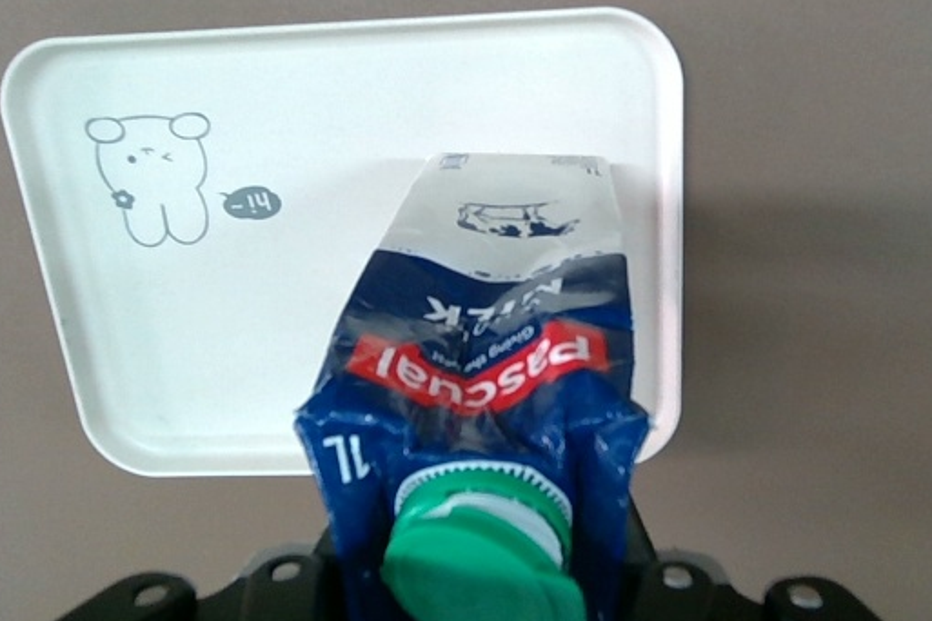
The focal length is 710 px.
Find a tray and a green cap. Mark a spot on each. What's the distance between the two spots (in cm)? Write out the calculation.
Tray: at (215, 177), depth ≈ 33.8 cm
Green cap: at (480, 540), depth ≈ 10.7 cm
Gap across the image ≈ 17.1 cm
Depth gap = 33.8 − 10.7 = 23.1 cm
Distance = √(gap across the image² + depth gap²) = √(17.1² + 23.1²) = 28.7 cm
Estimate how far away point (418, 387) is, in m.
0.130
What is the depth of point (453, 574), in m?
0.110
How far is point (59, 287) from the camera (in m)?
0.350
